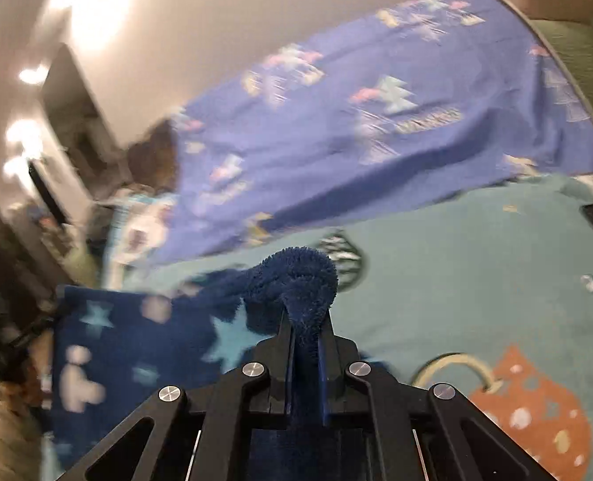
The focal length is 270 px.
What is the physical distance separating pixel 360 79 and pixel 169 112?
0.916m

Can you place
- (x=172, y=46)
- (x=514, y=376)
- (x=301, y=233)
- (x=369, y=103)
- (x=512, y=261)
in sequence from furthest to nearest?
1. (x=172, y=46)
2. (x=369, y=103)
3. (x=301, y=233)
4. (x=512, y=261)
5. (x=514, y=376)

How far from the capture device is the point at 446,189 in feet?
1.494

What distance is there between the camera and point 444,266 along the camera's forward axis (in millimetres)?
256

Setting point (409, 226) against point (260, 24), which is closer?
point (409, 226)

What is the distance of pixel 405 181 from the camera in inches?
20.45

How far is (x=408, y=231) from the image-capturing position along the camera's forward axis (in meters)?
0.331

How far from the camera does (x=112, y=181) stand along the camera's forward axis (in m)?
2.882

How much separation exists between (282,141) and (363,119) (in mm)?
257

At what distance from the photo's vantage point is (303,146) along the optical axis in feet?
2.303

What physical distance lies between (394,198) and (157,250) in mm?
816

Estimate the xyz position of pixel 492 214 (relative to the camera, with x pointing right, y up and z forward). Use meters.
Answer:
(0.259, 0.036, 0.294)

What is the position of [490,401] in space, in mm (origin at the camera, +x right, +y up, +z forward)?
(136, -113, 131)

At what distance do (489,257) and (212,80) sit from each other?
1.268 metres

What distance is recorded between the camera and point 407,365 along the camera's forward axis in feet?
0.617

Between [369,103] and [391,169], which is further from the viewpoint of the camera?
[369,103]

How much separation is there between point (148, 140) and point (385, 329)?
135.8 cm

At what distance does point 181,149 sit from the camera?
3.630 feet

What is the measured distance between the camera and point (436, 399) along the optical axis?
0.060 metres

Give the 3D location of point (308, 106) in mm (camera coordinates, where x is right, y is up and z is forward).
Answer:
(34, 411, 766)

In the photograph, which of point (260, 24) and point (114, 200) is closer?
point (260, 24)

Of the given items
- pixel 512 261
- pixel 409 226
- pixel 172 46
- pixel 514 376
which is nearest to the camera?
pixel 514 376

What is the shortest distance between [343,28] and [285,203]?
728 mm
